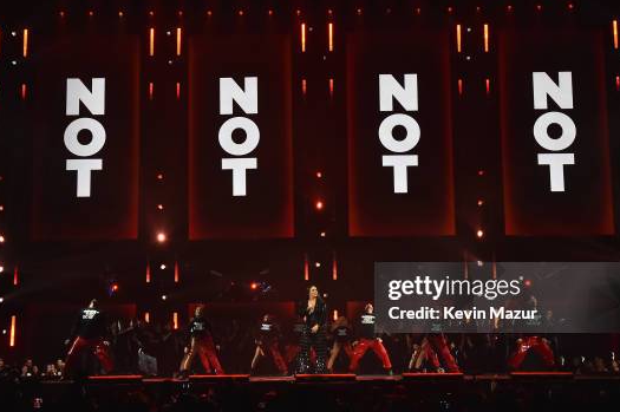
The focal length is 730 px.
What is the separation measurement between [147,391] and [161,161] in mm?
6298

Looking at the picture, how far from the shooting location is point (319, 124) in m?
15.5

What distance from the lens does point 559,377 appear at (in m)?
10.8

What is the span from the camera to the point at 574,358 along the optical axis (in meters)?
14.4

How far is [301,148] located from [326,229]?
5.87 feet

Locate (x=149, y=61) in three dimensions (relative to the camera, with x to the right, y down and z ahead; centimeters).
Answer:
(-346, -310, 1585)

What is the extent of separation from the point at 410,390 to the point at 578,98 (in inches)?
340

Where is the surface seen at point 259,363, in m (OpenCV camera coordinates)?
(-1.05, 3.23, 15.07)

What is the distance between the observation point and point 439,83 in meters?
15.5

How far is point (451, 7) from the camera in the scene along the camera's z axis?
15486 millimetres

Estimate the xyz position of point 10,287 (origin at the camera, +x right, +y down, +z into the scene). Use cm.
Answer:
(-622, 169, 1518)

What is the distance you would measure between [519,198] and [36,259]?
1020 cm

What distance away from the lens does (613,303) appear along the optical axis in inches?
579

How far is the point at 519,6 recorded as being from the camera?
15526 millimetres

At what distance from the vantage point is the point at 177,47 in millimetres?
15789

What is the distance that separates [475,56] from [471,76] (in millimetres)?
434

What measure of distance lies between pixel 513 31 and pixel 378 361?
7.52 meters

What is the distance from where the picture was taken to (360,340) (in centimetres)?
1421
